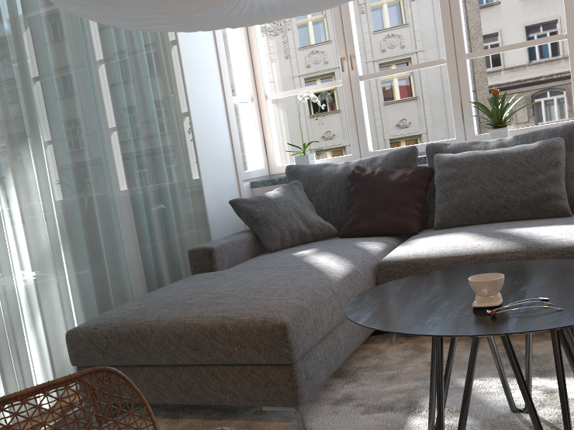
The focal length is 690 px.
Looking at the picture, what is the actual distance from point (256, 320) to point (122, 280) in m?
1.21

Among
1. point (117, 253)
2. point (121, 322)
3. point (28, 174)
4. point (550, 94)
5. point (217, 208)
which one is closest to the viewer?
point (121, 322)

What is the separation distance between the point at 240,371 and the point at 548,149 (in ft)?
6.75

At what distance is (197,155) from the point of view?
4.08 meters

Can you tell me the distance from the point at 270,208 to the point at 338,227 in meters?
0.43

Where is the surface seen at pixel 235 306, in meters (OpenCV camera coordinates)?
(-0.19, 0.33, 2.48)

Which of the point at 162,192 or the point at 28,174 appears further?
the point at 162,192

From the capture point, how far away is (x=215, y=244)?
3.48 metres

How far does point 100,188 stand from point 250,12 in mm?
1219

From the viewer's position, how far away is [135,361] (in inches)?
98.5

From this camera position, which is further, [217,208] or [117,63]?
[217,208]

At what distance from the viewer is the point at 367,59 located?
61.8m

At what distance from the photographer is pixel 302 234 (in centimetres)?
380

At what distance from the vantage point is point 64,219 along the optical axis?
9.77 ft

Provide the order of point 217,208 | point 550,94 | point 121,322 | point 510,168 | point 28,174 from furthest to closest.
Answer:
point 550,94 → point 217,208 → point 510,168 → point 28,174 → point 121,322

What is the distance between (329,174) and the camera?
13.4 ft

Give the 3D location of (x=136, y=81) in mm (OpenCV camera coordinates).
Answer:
(-785, -696, 3594)

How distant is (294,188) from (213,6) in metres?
1.85

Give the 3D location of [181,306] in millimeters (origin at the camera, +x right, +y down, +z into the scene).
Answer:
(-407, 352, 2609)

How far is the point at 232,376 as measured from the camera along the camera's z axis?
2.36m

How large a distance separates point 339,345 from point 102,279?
120 centimetres

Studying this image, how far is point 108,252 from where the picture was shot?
127 inches
